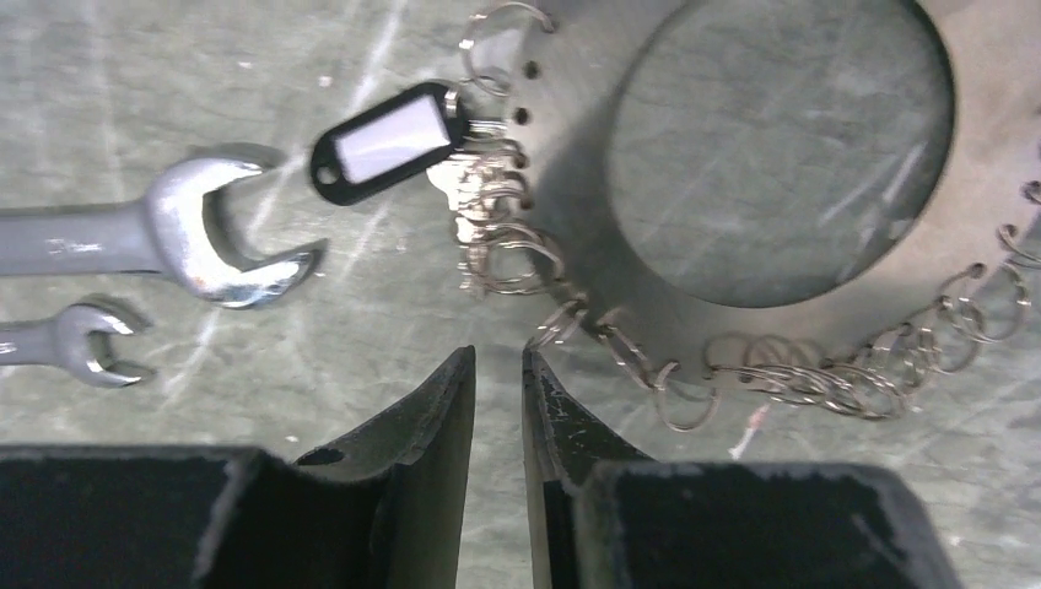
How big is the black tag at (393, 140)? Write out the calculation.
True size ≈ 4.9 cm
Edges: (312, 183), (461, 106)
Apparent size = sqrt((461 - 312)^2 + (183 - 106)^2) = 168 px
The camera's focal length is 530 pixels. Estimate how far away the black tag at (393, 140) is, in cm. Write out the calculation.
Distance = focal length * true size / apparent size = 530 * 4.9 / 168 = 15.5 cm
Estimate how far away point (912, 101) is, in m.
0.13
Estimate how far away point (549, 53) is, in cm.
13.6
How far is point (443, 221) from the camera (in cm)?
15.7
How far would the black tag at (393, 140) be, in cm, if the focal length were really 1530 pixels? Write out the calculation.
Distance = focal length * true size / apparent size = 1530 * 4.9 / 168 = 44.6 cm
